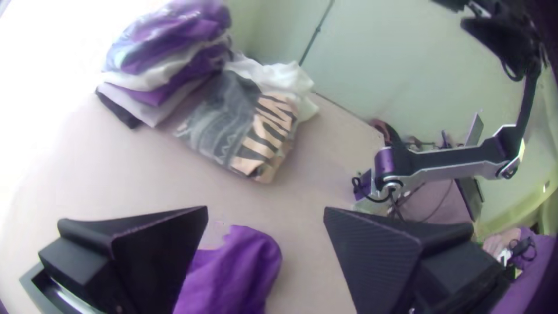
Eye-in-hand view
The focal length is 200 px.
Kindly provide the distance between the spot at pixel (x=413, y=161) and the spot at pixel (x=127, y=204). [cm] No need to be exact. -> Close to 47 centimeters.
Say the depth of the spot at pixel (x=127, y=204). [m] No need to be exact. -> I'd say 0.25 meters.
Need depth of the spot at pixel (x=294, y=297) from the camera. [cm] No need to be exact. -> Roughly 25 centimeters from the viewpoint.
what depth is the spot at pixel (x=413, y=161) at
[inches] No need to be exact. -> 11 inches.
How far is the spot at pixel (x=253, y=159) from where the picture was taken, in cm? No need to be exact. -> It's about 30 centimeters away.
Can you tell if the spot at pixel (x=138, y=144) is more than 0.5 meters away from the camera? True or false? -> false
